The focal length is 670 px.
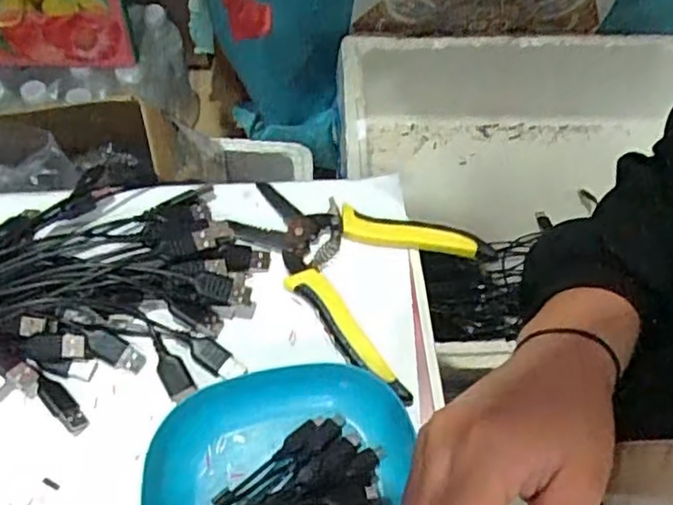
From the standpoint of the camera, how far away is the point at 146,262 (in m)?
0.39

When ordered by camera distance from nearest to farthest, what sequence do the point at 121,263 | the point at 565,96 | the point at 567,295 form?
the point at 567,295, the point at 121,263, the point at 565,96

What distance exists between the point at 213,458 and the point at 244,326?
0.271ft

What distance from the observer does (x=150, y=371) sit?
1.274ft

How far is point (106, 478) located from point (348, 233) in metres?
0.20

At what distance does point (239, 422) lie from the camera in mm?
365

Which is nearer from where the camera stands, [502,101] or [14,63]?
[14,63]

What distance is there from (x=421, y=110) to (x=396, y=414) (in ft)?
2.06

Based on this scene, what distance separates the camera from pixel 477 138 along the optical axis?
94.4 centimetres

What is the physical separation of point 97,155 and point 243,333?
1.106 ft

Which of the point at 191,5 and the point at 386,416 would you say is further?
the point at 191,5

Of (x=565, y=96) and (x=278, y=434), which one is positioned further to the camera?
(x=565, y=96)

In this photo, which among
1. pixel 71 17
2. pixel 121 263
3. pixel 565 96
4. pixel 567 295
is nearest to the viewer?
pixel 567 295

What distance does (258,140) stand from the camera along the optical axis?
2.755 feet

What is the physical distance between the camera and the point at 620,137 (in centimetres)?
95.5

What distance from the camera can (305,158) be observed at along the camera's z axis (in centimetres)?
82.4

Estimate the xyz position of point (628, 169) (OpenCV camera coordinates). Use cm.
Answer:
(18.5, -5.2, 42.2)

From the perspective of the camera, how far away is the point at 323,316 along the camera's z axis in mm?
405

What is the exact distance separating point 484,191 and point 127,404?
0.65 metres

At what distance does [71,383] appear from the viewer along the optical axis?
0.38 meters

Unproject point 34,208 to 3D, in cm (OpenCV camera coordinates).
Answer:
(-19.8, -2.9, 43.9)

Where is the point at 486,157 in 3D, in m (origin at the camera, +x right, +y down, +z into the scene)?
(0.207, -0.131, 0.920)

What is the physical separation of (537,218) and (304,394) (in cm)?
58.1
